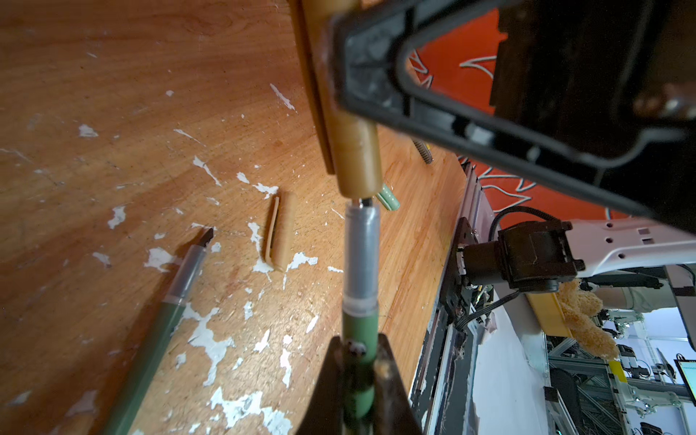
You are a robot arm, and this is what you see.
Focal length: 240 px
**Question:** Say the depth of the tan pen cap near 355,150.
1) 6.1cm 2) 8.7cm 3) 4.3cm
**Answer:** 1

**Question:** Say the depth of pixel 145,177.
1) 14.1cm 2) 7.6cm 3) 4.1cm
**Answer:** 1

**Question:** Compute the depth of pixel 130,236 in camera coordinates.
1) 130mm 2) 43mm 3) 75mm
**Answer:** 1

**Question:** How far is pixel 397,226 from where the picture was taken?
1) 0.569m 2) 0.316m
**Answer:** 2

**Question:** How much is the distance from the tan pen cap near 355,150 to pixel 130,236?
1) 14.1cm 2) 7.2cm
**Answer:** 1

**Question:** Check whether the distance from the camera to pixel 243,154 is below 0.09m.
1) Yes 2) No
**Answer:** 2

